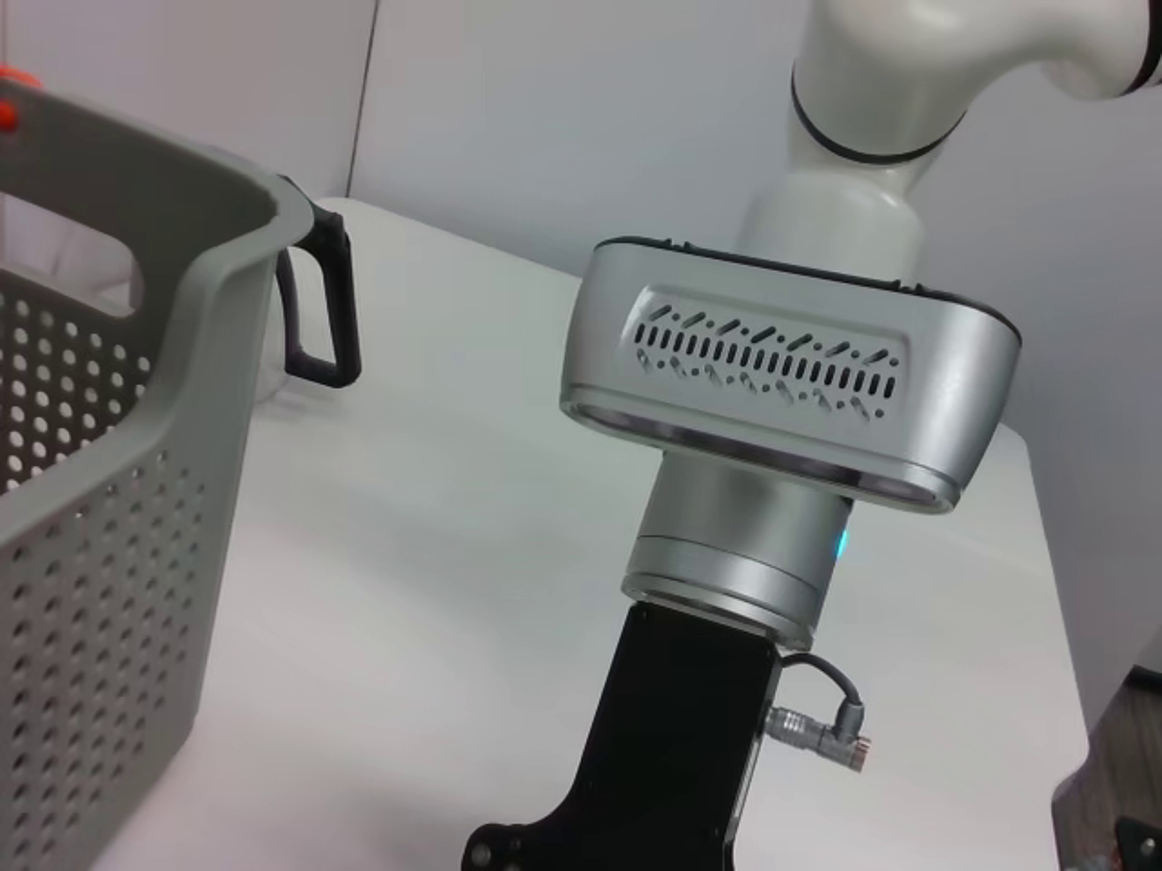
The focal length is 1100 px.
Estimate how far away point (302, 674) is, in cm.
42.7
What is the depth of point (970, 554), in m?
0.647
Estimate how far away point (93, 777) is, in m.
0.311
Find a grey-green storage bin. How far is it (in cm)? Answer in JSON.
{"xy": [86, 724], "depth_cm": 29.2}
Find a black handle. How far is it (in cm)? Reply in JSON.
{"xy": [329, 244], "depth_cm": 55.1}
